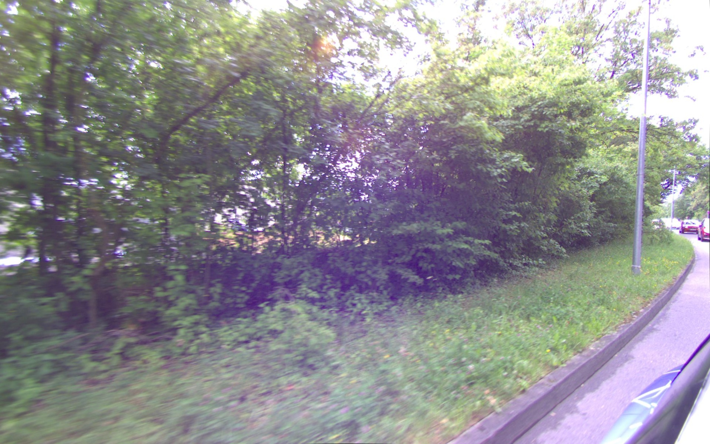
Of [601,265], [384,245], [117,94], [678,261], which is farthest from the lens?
[678,261]

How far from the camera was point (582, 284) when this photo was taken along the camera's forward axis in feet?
20.7

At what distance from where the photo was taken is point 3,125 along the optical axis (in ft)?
11.7

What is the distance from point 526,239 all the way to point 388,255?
17.3 ft

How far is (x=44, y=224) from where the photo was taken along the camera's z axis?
3.71 m

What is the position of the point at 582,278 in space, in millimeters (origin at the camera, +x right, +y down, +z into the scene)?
(4732, 1176, 7463)

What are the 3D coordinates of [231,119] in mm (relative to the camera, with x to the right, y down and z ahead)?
(-1280, -1017, 3962)

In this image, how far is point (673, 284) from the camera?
24.6ft

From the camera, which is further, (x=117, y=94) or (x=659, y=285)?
(x=659, y=285)

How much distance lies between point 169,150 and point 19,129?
1471 mm

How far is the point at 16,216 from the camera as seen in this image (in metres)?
4.03

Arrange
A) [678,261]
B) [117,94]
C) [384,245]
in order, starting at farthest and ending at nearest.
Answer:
1. [678,261]
2. [384,245]
3. [117,94]

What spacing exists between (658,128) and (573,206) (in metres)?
9.06

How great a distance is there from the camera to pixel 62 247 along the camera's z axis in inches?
151

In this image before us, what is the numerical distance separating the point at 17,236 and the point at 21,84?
1.68 m

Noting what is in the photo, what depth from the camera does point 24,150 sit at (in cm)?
350

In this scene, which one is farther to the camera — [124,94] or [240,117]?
[240,117]

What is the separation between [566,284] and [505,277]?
1.18m

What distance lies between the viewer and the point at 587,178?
11017 mm

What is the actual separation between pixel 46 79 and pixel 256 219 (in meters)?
2.90

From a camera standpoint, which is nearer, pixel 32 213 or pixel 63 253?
pixel 63 253

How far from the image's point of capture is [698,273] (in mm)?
9992

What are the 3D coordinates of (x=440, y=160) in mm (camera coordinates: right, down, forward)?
(1456, -892, 5926)
